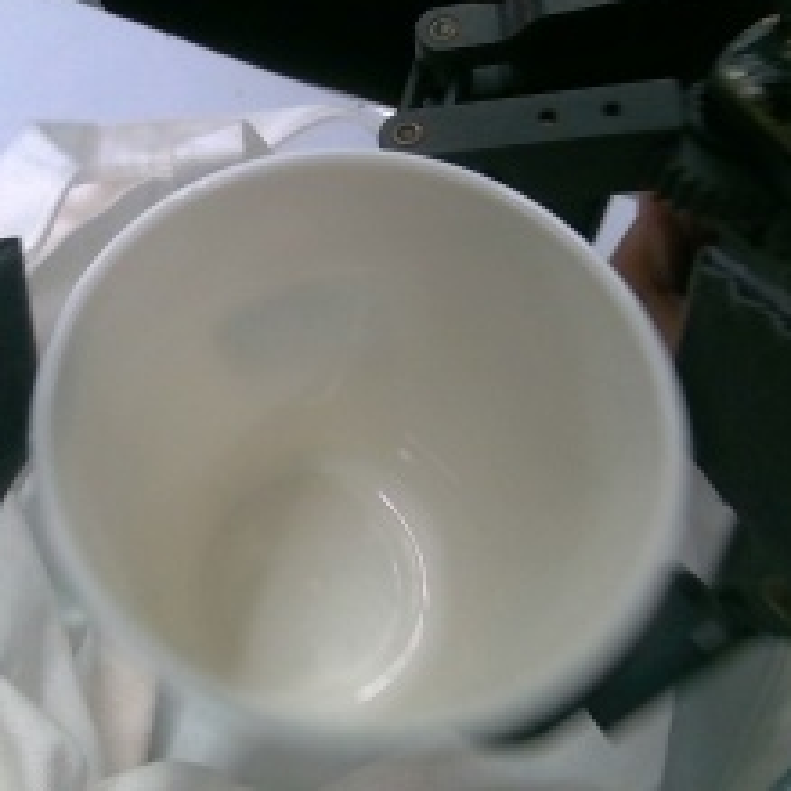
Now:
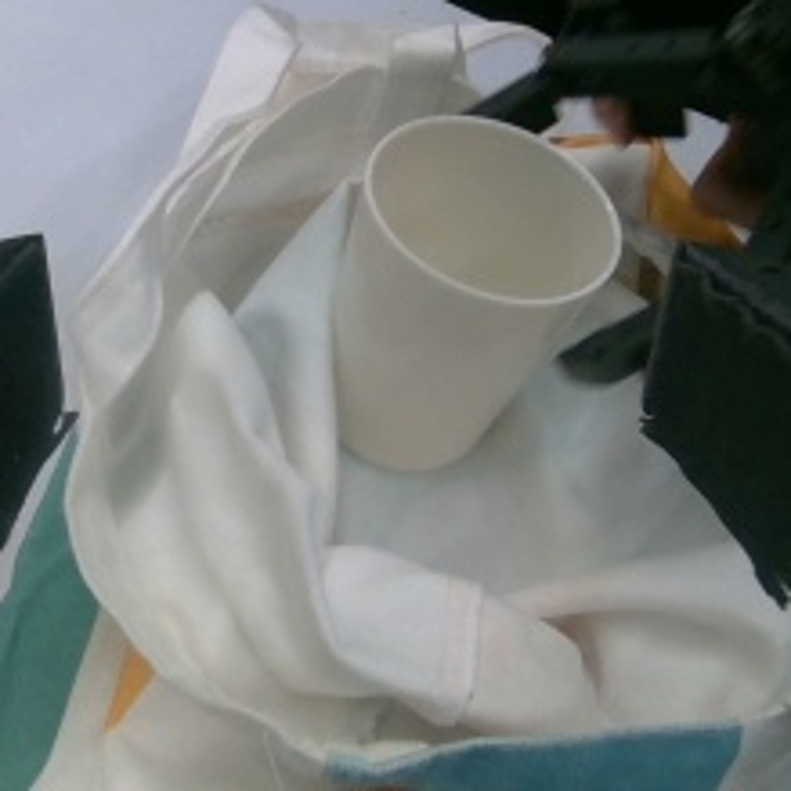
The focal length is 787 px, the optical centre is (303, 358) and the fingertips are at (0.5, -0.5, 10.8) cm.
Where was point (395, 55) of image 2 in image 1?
[179, 164]
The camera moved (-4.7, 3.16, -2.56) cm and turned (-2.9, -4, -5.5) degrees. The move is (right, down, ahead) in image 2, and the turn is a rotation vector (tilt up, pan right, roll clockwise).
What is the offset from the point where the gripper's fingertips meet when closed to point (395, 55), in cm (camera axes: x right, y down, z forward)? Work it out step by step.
Match in image 1: (179, 164)
Lens distortion: small
Corrected for the turn = (179, 164) rotated by (2.9, 4, 5.5) degrees = (254, 114)
Parallax in x = 254 - 395 = -141 px
Pixels from centre = 254 - 303 = -49 px
Depth = (focal length × move right - pixels from centre × move ahead) / parallax = (787 × (-4.7) - (-49) × (-2.56)) / (-141) = (-3698.9 - 125.44) / (-141) = -3824.34 / (-141) = 27.1 cm
Right of the camera = (x - centre x) × depth / focal length = (395 - 303) × 27.1 / 787 = 3.2 cm
Down from the camera = (y - centre y) × depth / focal length = (55 - 358) × 27.1 / 787 = -10.4 cm
Offset = (right, down, depth) - fingertips = (3.2, -10.4, 27.1) - (0.5, -0.5, 10.8) = (2.7, -9.9, 16.3) cm
Between the fingers? no
